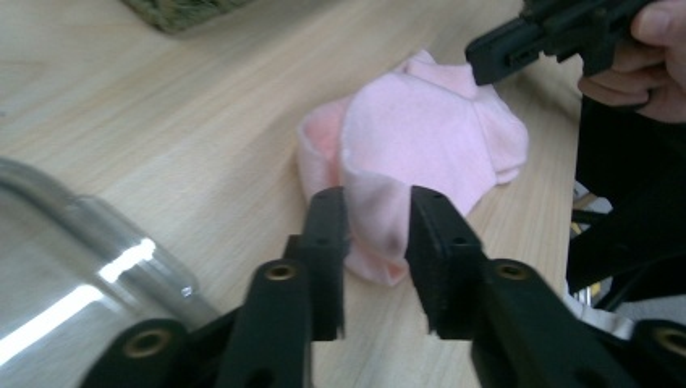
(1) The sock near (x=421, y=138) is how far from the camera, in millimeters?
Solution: About 152 millimeters.
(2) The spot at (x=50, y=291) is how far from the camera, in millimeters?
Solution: About 91 millimeters.
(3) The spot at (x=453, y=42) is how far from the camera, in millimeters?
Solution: About 265 millimeters.
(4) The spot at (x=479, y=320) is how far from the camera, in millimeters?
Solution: About 73 millimeters.
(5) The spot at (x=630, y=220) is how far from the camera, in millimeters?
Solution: About 382 millimeters.
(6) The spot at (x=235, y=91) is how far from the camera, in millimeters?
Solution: About 150 millimeters.
